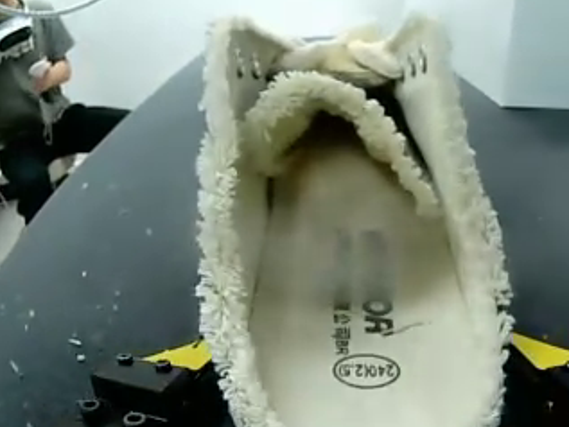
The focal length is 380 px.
The insole at (x=361, y=307) sits 0.113 m from the camera.
Out of the shoe at (x=361, y=230) and the point at (x=363, y=348), the one further from the camera is the shoe at (x=361, y=230).
The estimated depth of the point at (x=503, y=85) from the camera is 0.289 m.
The actual distance between the insole at (x=361, y=307) and the shoe at (x=361, y=230) is close to 0.036 m.
The range from the camera to the point at (x=336, y=359) is 0.097 m.
The camera sees the point at (x=446, y=332) at a depth of 0.094 m.
